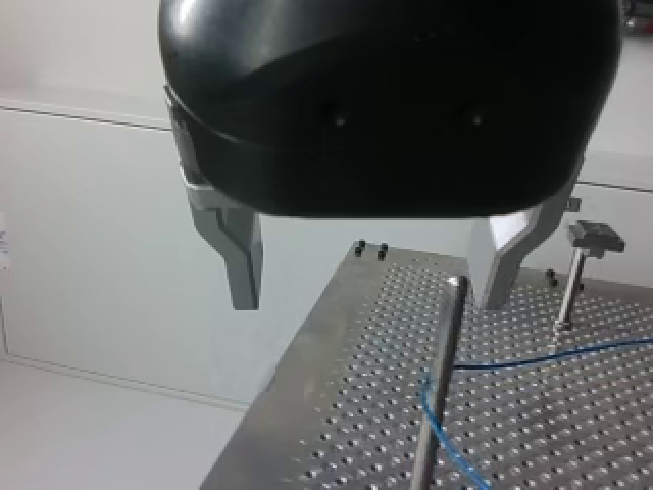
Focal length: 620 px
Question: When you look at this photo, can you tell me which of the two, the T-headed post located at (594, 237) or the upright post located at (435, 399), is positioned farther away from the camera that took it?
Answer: The T-headed post

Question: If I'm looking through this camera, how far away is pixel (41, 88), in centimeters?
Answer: Approximately 161.0 centimeters

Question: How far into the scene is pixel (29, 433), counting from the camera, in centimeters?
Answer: Approximately 143.6 centimeters

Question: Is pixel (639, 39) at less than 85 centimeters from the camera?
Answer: No

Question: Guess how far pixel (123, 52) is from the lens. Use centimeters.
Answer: Approximately 158.1 centimeters

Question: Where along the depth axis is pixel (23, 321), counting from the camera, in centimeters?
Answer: Approximately 164.1 centimeters

